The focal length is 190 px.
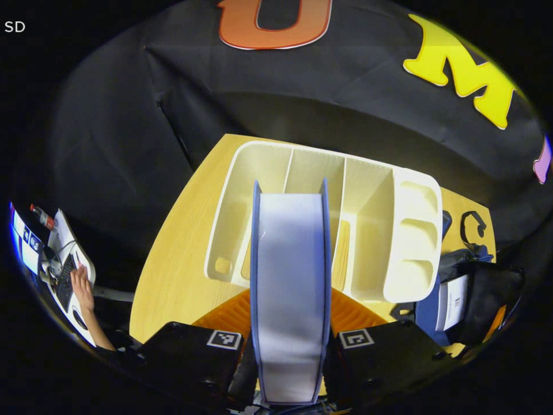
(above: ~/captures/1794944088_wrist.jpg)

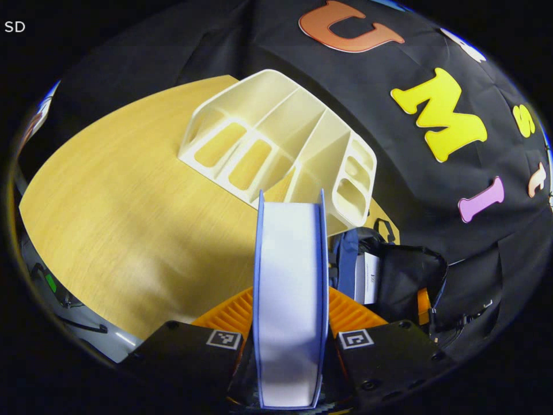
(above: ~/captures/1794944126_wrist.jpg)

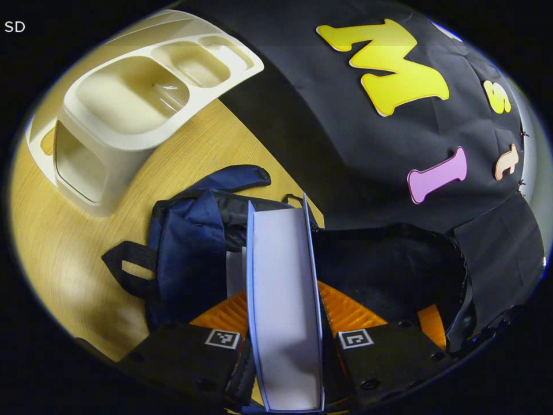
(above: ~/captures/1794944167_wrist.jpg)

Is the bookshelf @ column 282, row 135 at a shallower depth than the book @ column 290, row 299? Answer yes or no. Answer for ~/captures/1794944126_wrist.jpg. No
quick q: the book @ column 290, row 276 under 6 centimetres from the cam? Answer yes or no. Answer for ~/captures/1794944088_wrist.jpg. No
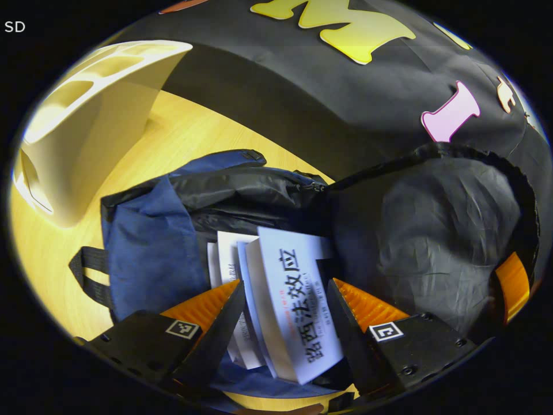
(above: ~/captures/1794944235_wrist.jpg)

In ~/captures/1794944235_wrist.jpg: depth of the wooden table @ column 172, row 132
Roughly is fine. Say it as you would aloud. Twenty-eight centimetres
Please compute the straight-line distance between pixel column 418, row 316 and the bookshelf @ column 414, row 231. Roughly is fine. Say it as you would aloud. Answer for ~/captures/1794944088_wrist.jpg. Twenty-five centimetres
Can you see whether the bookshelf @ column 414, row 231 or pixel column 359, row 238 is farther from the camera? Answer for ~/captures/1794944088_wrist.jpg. Pixel column 359, row 238
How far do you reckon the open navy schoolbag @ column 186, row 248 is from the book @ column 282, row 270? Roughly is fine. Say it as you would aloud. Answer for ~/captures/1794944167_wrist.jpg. Thirteen centimetres
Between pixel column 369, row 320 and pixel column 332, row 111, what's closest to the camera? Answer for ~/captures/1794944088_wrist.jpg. Pixel column 369, row 320
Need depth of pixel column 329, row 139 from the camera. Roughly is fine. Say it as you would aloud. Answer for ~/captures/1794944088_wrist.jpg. Forty-one centimetres
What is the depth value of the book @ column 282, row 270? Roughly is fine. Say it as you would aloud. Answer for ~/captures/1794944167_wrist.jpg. Eleven centimetres
